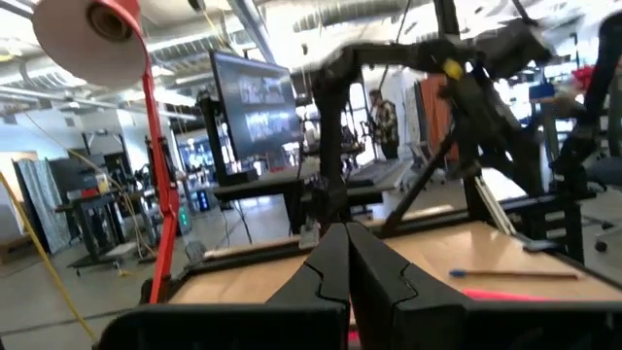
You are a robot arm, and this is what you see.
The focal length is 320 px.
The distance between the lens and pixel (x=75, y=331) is 2.7m.
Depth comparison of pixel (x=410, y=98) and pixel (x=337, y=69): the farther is pixel (x=410, y=98).
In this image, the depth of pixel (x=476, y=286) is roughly 0.5m.
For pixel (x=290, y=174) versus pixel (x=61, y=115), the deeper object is pixel (x=61, y=115).
